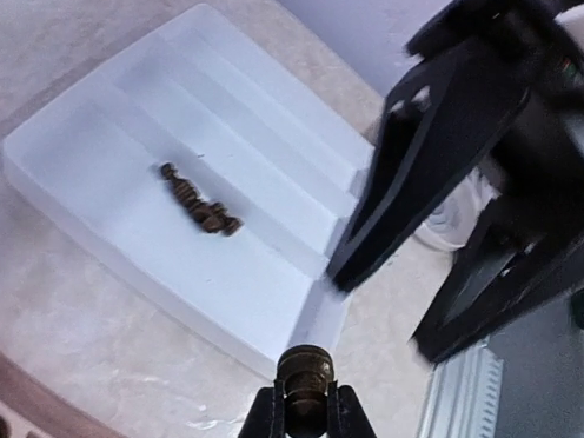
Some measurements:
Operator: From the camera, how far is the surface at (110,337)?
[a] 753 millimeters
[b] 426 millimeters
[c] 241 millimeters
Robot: c
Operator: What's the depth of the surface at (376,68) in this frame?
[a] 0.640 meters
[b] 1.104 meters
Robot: a
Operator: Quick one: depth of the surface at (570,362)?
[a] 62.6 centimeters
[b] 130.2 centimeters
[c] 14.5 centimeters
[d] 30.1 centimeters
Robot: a
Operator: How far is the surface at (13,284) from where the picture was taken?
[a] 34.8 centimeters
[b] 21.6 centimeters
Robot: b
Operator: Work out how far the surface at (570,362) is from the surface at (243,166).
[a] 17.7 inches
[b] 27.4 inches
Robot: b
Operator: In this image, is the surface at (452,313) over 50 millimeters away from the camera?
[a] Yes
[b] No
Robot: a
